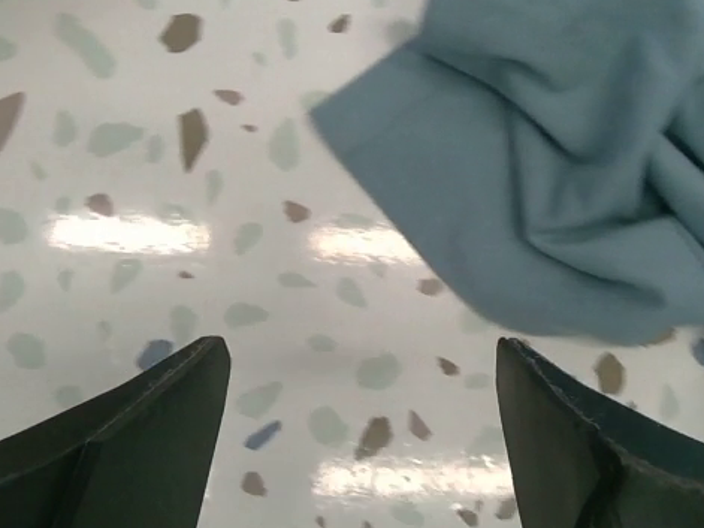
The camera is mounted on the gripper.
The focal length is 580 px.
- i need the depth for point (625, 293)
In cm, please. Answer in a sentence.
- The distance between the lens and point (625, 293) is 23.4cm.
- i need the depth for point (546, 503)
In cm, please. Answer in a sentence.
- The distance between the lens and point (546, 503) is 10.3cm.
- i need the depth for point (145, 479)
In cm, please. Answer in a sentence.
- The distance between the lens and point (145, 479) is 10.1cm.
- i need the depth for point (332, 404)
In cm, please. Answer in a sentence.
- The distance between the lens and point (332, 404) is 24.5cm.
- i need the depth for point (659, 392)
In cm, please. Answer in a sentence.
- The distance between the lens and point (659, 392) is 25.8cm.
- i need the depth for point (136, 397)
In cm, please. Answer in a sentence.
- The distance between the lens and point (136, 397) is 10.5cm.
